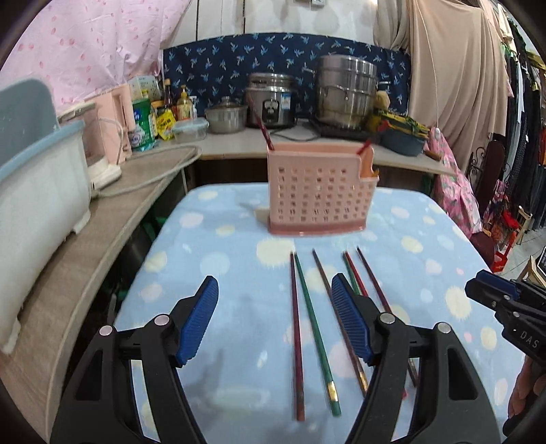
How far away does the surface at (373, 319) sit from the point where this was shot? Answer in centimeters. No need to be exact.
7 centimeters
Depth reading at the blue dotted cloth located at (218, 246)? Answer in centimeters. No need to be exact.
34 centimeters
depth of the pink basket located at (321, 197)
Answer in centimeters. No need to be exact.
32 centimeters
